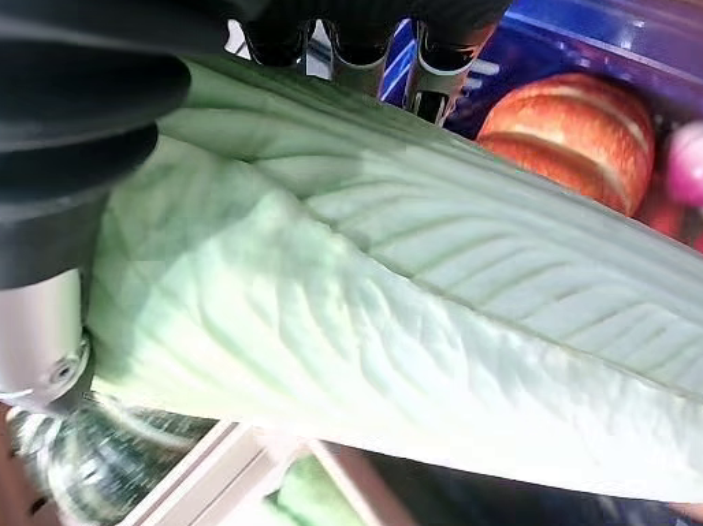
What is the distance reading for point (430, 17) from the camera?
94 mm

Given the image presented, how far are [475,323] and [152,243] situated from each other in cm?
6.9

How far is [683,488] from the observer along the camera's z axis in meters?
0.117

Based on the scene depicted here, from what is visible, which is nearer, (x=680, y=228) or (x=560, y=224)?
(x=560, y=224)

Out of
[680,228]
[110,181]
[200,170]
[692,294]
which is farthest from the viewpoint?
[680,228]

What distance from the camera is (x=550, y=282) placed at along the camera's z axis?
0.334ft

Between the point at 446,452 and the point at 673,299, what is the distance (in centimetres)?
6.6

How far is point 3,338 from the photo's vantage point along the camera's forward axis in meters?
0.066

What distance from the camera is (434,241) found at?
9.5 centimetres

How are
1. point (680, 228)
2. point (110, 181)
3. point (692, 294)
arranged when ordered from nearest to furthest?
point (110, 181)
point (692, 294)
point (680, 228)

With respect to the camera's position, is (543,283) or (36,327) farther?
(543,283)

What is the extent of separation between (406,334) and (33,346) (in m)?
0.069

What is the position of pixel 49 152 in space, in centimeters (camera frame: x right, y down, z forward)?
(-3.6, -1.3, 5.0)

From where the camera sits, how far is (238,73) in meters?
0.095

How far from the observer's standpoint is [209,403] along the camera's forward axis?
0.315 feet

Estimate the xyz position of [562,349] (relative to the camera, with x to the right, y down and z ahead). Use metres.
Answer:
(0.047, 0.019, 0.102)

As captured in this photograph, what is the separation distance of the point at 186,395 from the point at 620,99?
0.363 metres

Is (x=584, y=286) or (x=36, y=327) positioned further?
(x=584, y=286)

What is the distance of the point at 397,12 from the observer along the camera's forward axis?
0.089 m

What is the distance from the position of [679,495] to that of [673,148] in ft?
1.030

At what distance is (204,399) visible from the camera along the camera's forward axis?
0.095 meters

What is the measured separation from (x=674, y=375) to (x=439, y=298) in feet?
0.203

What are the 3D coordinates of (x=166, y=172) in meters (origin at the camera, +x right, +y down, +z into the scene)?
(-0.036, -0.018, 0.081)
